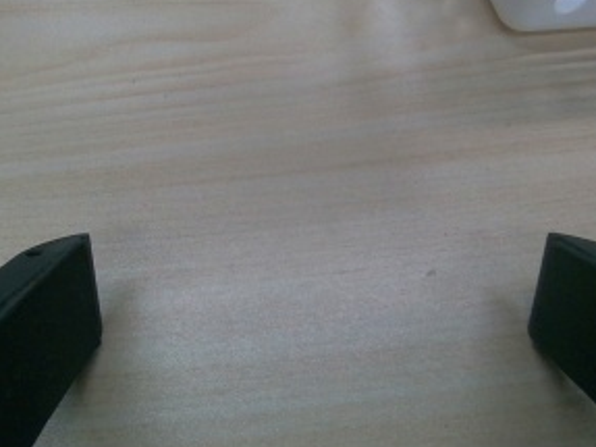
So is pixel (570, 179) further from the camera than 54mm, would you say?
yes
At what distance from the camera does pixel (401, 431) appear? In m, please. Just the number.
0.091
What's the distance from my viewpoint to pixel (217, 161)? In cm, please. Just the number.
11.6
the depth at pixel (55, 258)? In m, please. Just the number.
0.070
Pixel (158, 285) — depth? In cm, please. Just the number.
10.1
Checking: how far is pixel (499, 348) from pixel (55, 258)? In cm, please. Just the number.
9.0
